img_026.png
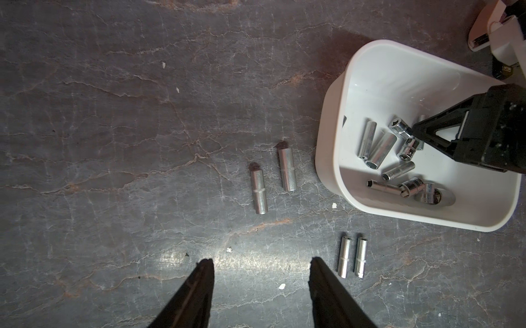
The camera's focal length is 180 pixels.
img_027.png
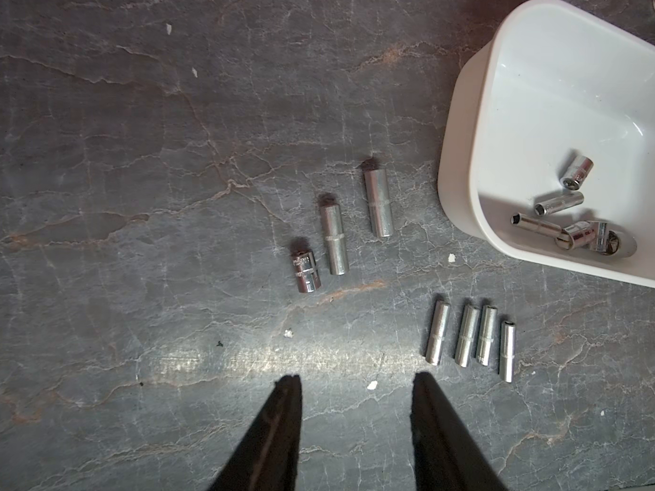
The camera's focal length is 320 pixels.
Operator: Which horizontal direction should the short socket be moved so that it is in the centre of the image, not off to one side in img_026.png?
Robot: Left
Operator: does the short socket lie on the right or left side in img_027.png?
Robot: Right
